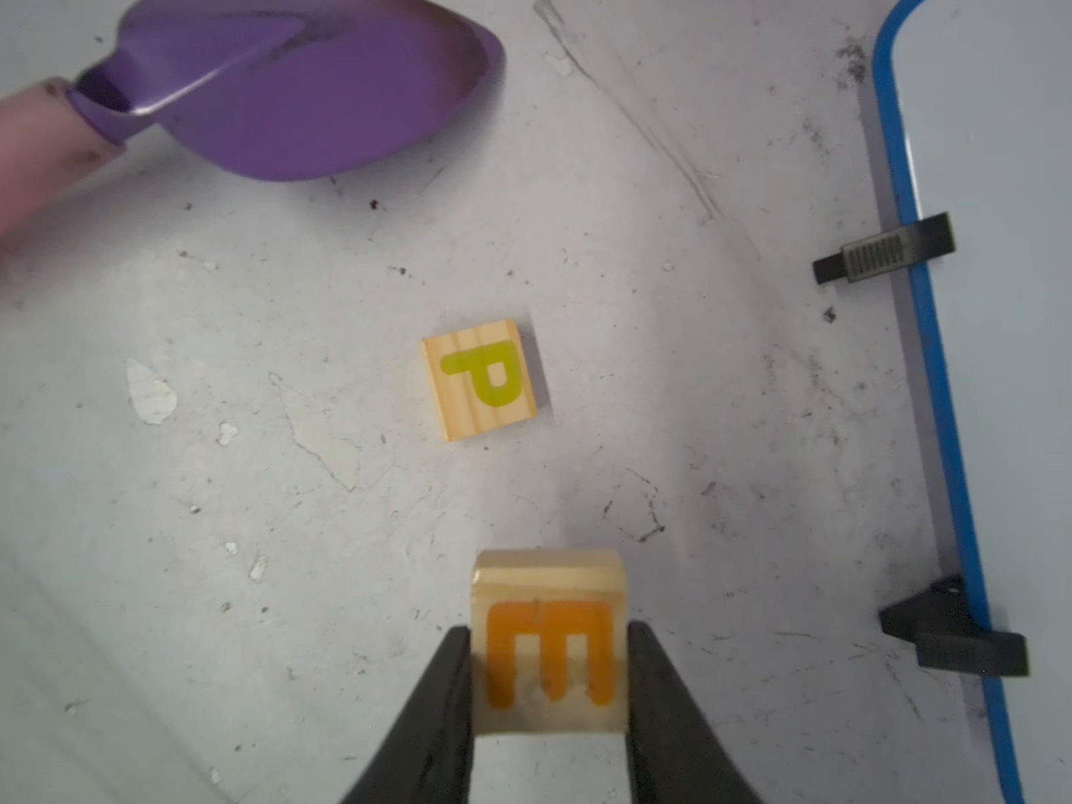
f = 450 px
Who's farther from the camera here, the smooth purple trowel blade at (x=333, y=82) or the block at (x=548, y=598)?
the smooth purple trowel blade
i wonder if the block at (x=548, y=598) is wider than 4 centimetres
no
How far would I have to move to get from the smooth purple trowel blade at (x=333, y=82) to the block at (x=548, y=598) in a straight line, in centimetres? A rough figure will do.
about 13 centimetres
